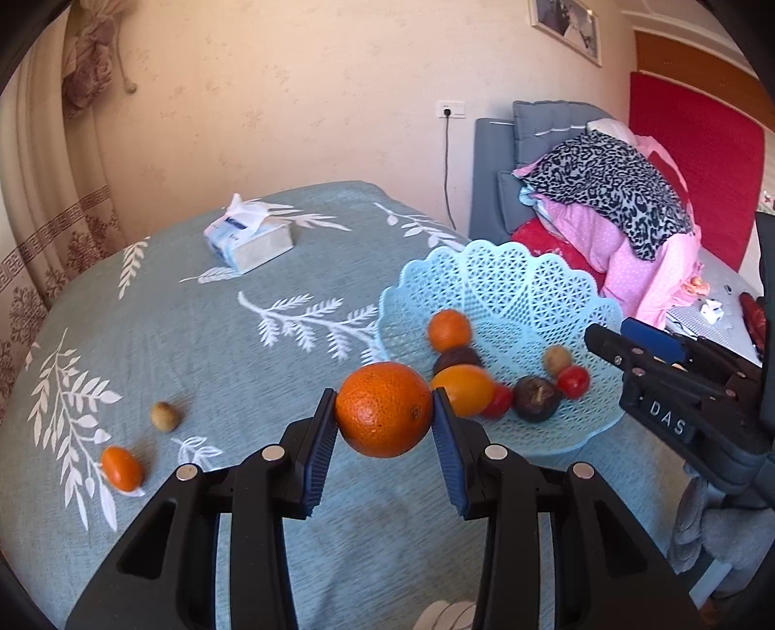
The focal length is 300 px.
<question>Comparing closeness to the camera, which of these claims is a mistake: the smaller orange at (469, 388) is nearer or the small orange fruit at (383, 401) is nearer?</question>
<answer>the smaller orange is nearer</answer>
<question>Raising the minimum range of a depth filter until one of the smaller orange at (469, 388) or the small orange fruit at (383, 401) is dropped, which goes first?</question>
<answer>the small orange fruit</answer>
